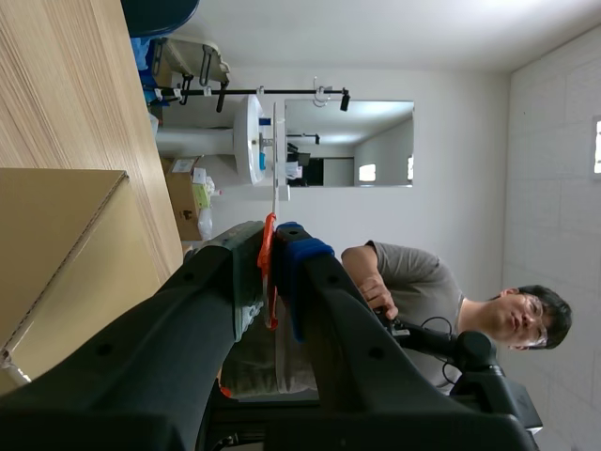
Prompt: Give the depth of the person at <408, 287> relative to the camera. I need it in metres.
Response: 1.01 m.

Prompt: how far between point <552, 391> and the person at <408, 287>
I need it in metres.
Response: 1.73 m.

Prompt: Give me the depth of point <499, 282>. I need it in metres.
Response: 2.50 m.

